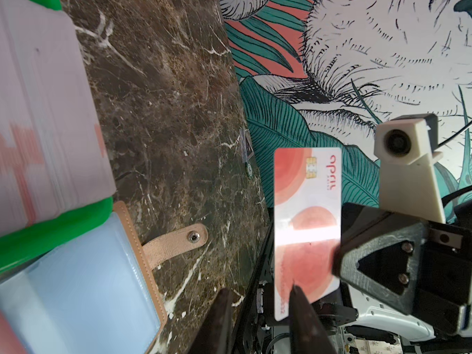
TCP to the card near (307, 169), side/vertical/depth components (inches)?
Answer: 1.0 inches right / 1.3 inches up / 1.7 inches forward
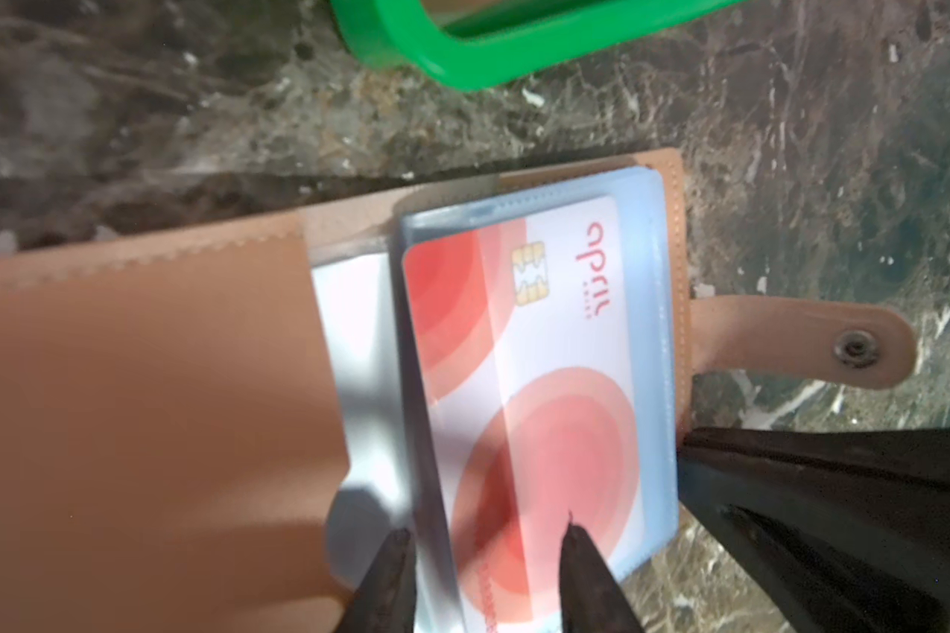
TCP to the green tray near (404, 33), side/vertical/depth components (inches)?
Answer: 0.3 inches left / 3.3 inches up / 0.0 inches back
